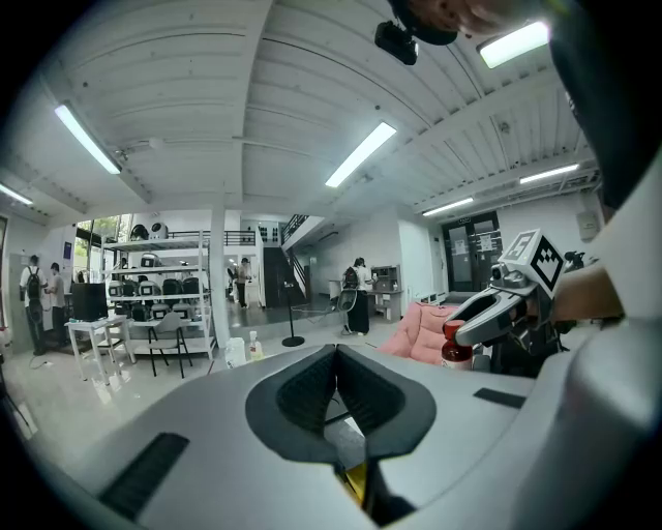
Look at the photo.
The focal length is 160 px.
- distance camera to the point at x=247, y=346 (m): 2.53
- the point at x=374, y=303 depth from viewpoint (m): 4.10
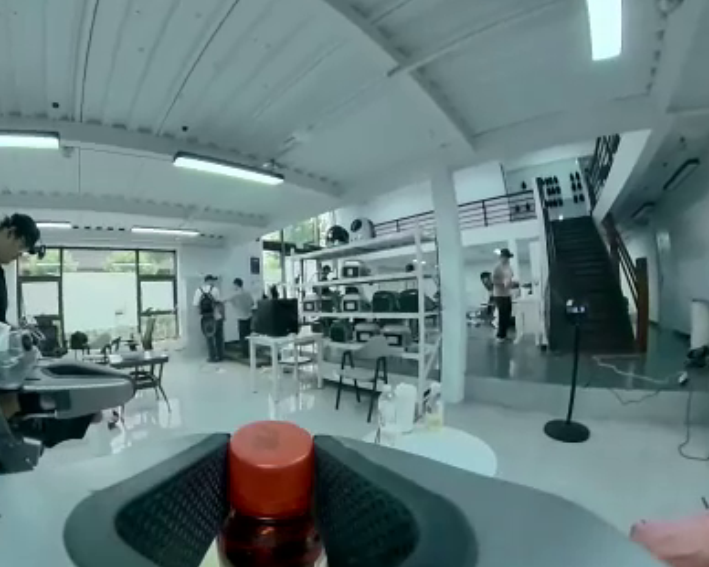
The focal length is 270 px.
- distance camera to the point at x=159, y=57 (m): 1.30
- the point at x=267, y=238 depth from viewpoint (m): 5.34
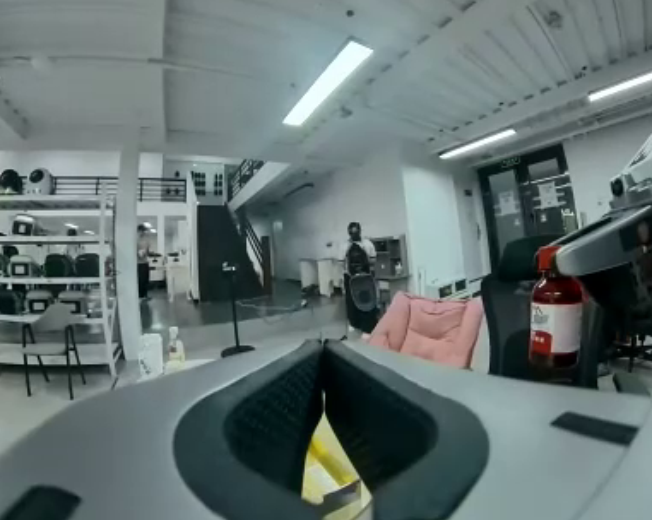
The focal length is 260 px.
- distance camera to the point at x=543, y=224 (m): 4.12
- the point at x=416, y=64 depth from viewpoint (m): 1.86
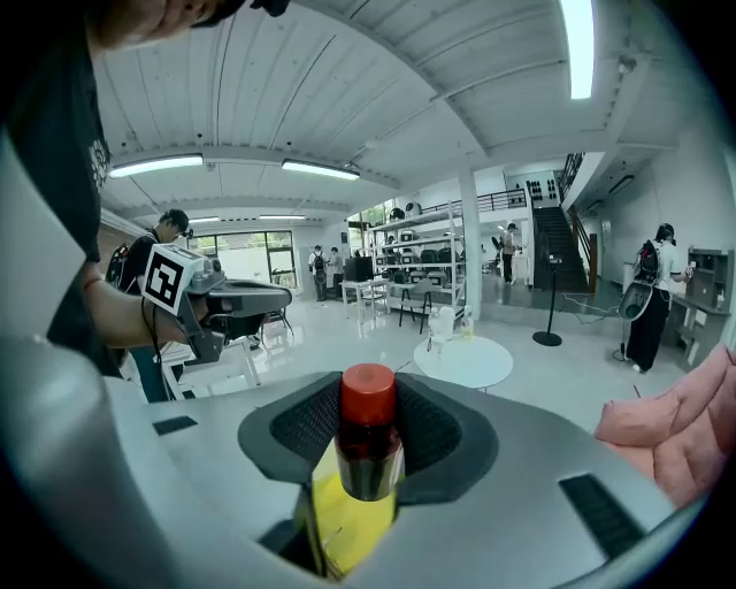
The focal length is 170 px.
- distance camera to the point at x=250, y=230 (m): 4.77
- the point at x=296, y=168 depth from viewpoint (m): 2.00
